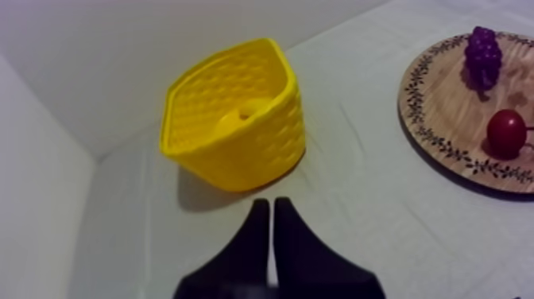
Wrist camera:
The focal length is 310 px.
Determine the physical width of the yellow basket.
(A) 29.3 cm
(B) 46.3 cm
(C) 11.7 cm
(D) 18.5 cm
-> (D) 18.5 cm
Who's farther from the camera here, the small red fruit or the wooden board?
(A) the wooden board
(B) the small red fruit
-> (A) the wooden board
